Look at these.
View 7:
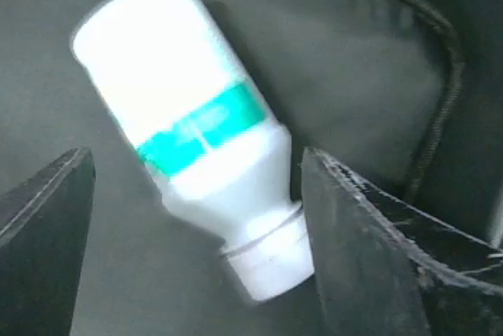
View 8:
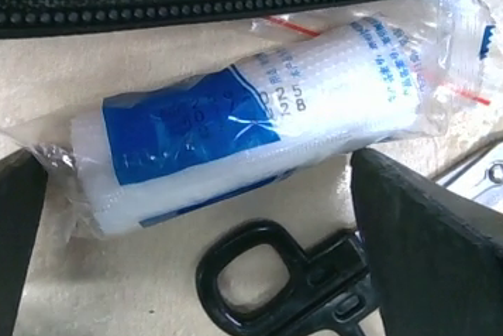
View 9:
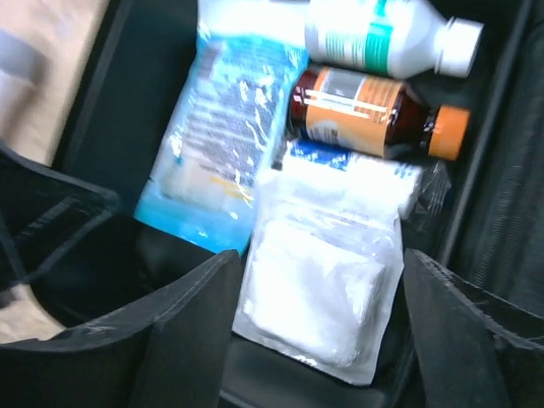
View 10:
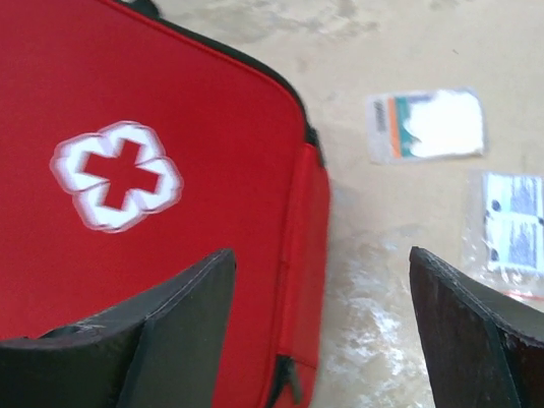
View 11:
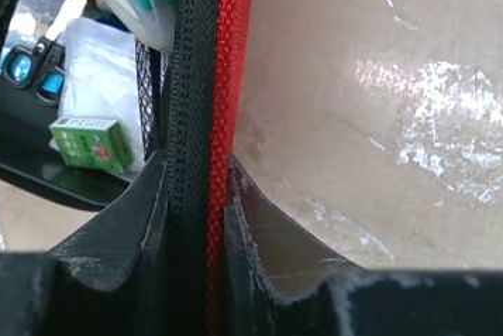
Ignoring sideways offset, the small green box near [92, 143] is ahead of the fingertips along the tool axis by 5.4 inches.
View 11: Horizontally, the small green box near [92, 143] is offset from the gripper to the left.
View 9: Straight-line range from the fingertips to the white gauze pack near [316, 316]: 3.7 inches.
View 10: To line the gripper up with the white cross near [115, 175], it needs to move 4.5 inches to the left.
